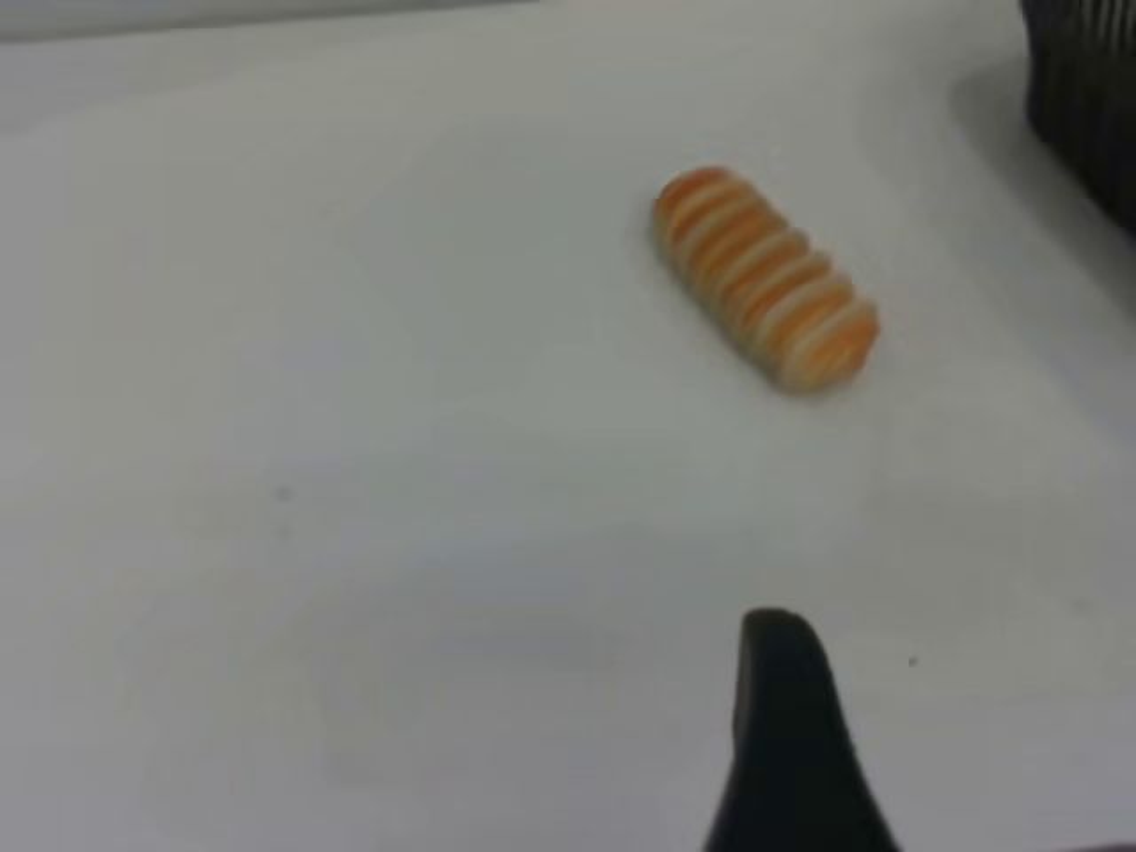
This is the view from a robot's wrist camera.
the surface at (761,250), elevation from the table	0.039 meters
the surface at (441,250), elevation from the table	0.000 meters
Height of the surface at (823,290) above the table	0.039 meters
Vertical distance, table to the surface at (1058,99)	0.039 meters
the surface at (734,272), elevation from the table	0.032 meters
